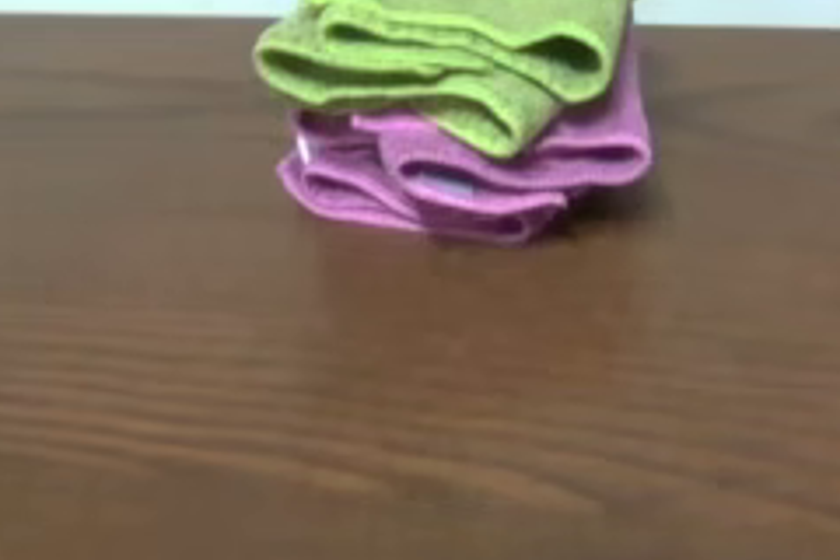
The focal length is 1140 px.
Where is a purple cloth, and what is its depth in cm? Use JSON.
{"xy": [379, 173], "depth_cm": 42.9}
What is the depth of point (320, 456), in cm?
34.9
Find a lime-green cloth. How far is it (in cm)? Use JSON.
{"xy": [460, 29], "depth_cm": 39.2}
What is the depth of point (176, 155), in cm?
50.7
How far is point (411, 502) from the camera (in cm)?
33.3
